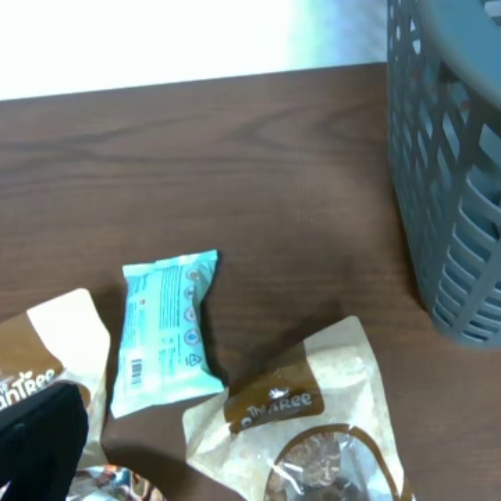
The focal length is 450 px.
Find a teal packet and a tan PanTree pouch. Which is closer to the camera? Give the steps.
Teal packet: at (163, 376), depth ≈ 33.7 cm
Tan PanTree pouch: at (290, 437), depth ≈ 29.4 cm
Compare the depths: 29.4 < 33.7
Closer to the camera: tan PanTree pouch
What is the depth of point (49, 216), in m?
0.46
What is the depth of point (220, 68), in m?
0.55
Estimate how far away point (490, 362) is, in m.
0.36
